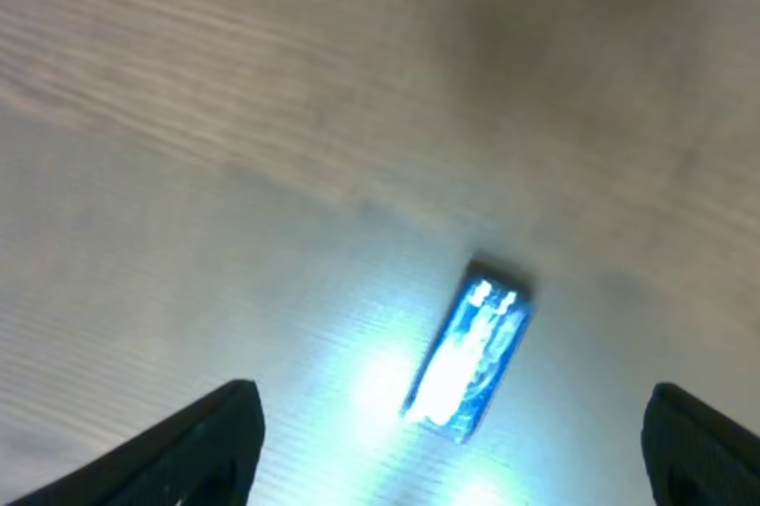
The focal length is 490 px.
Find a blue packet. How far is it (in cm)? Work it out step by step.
Pixel: (470, 354)
Endpoints: (435, 424), (508, 273)
Span in pixels = √((508 − 435)² + (424 − 273)²) = 168 px
True span ≈ 8.6 cm
Distance = focal length × true span ÷ span in pixels = 490 × 8.6 ÷ 168 = 25.1 cm
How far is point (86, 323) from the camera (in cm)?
28.3
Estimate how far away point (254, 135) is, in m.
0.265
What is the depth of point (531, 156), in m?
0.257
